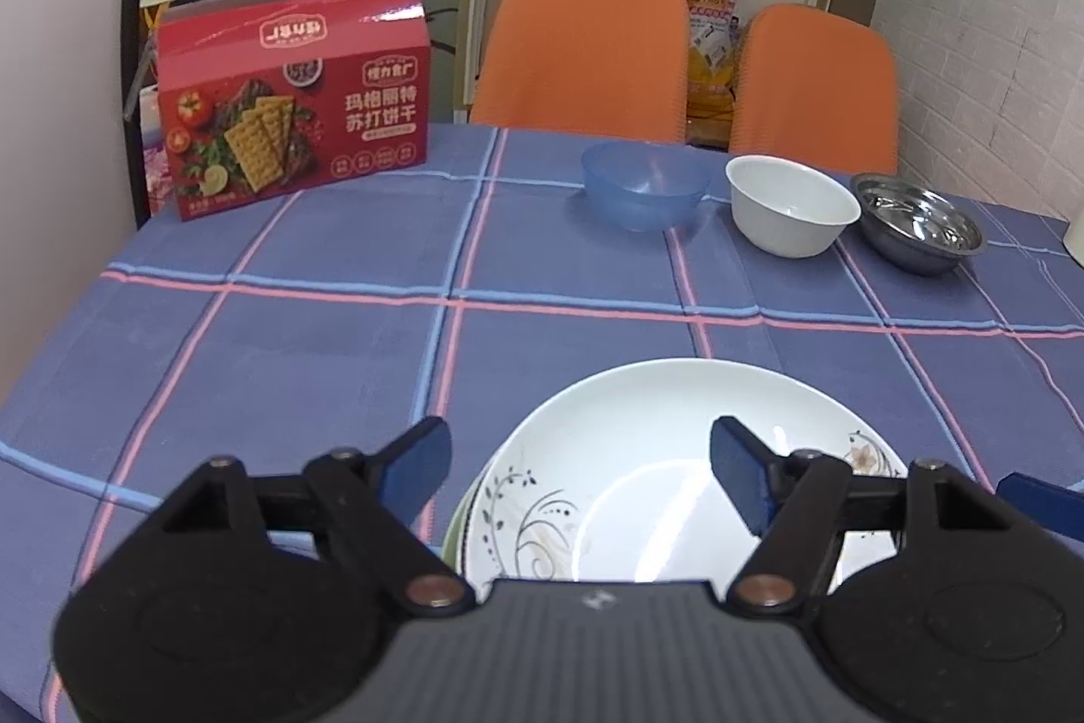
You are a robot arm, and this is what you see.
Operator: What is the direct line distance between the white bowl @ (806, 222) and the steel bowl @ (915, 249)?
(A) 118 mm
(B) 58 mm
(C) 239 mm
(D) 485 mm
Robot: A
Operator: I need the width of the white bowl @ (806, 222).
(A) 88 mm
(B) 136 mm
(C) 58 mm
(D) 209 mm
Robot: A
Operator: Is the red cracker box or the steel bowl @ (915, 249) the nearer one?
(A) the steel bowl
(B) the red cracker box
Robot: B
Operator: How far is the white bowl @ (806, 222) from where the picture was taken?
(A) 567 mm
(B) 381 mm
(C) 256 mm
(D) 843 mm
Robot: B
